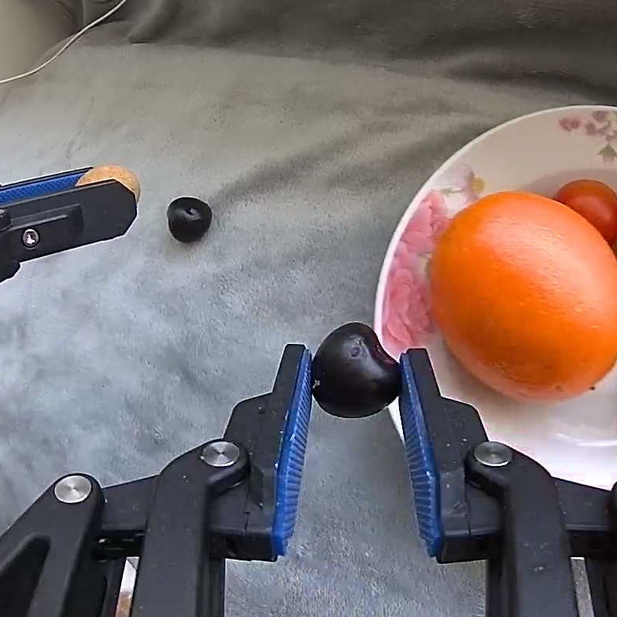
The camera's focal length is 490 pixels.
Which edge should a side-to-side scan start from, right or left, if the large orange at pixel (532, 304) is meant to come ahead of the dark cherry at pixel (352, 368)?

right

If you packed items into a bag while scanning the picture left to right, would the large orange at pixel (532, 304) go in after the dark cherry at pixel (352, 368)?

yes

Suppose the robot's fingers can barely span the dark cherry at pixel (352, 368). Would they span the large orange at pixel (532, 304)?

no

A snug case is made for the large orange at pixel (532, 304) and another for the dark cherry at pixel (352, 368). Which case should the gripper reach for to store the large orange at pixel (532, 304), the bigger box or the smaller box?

the bigger box

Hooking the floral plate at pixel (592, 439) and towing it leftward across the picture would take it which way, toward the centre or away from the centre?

toward the centre

